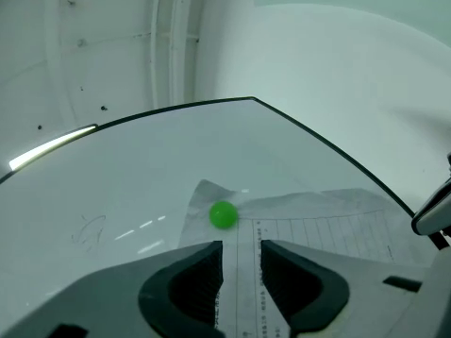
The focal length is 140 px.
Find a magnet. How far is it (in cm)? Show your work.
Position in the image: (224, 214)
Edges: (208, 215), (238, 215)
Apparent size = 238 - 208 = 30 px
Physical size ~ 3.1 cm
Distance from the camera = focal length * physical size / apparent size = 140 * 3.1 / 30 = 14.5 cm
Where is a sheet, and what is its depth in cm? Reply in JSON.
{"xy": [336, 226], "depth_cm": 15.1}
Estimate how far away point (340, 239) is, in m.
0.139
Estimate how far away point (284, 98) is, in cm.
88.5
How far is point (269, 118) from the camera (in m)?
0.353
